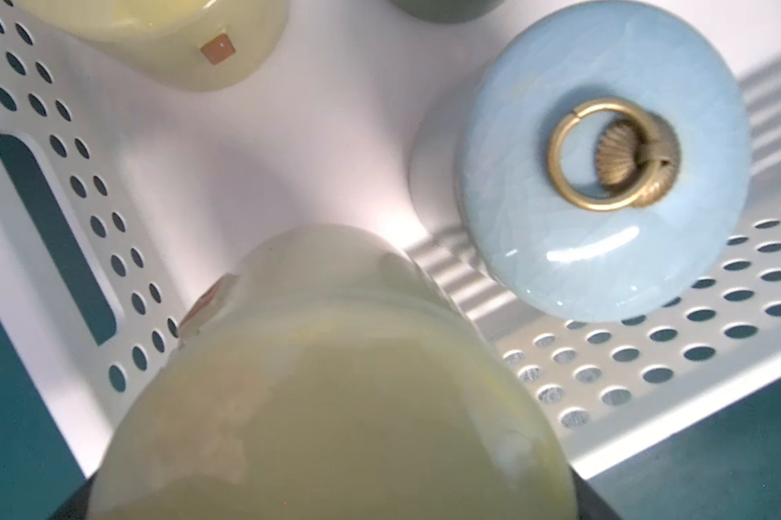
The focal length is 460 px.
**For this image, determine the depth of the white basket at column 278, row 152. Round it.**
The estimated depth of the white basket at column 278, row 152 from the camera is 8 inches.

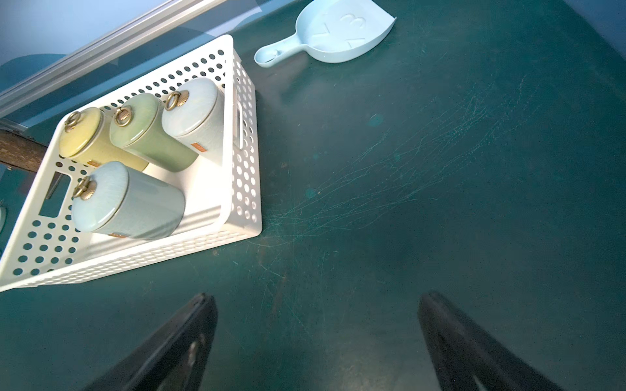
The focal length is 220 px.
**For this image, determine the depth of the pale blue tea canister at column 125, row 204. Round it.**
The estimated depth of the pale blue tea canister at column 125, row 204 from the camera is 10 inches.

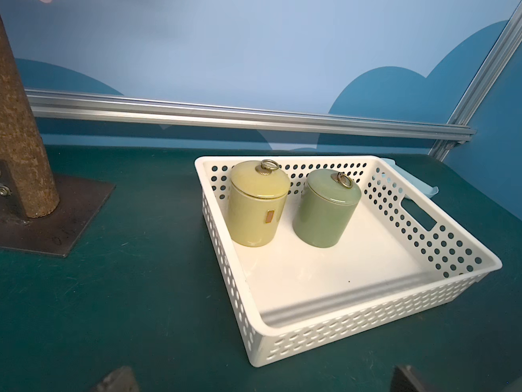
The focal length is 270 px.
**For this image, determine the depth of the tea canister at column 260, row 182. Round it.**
The estimated depth of the tea canister at column 260, row 182 from the camera is 13 inches.

